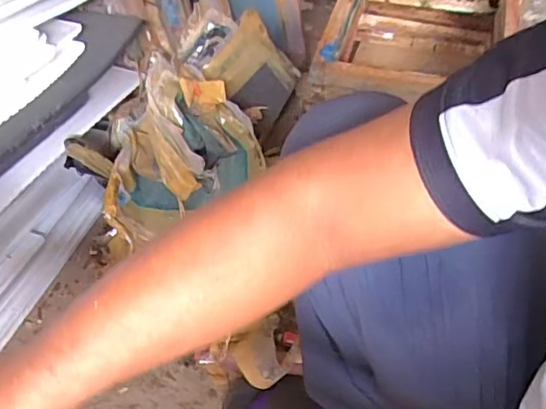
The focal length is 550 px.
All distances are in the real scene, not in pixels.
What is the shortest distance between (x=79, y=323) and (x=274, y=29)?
1177 mm

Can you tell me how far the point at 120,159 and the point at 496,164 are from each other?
676 mm

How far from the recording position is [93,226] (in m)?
0.97

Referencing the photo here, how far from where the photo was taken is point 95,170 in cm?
84.7

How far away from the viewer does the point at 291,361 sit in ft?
2.57

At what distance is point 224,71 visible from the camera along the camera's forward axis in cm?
95.7

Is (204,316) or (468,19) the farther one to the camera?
(468,19)

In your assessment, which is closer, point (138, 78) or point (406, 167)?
point (406, 167)

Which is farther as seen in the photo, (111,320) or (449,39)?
(449,39)

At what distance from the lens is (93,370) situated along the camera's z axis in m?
0.32

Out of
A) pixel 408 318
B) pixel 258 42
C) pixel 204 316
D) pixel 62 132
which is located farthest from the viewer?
pixel 258 42

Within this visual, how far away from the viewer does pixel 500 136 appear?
29.2cm

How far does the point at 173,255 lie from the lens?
34.9 centimetres

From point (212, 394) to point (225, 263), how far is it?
50.8cm

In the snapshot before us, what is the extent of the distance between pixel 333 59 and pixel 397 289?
67.7cm

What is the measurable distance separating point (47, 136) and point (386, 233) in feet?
2.04

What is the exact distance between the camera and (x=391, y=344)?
0.49m

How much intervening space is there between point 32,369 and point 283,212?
18.0 cm

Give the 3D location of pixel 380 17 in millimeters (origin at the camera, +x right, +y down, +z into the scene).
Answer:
(242, -426, 1302)

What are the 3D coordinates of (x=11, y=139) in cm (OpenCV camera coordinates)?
(-36.4, -9.1, 72.9)

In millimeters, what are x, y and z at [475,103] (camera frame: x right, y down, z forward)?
(105, -53, 304)

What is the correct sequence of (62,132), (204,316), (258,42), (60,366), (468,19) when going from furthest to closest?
(468,19) → (258,42) → (62,132) → (204,316) → (60,366)

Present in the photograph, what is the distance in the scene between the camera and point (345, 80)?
40.57 inches
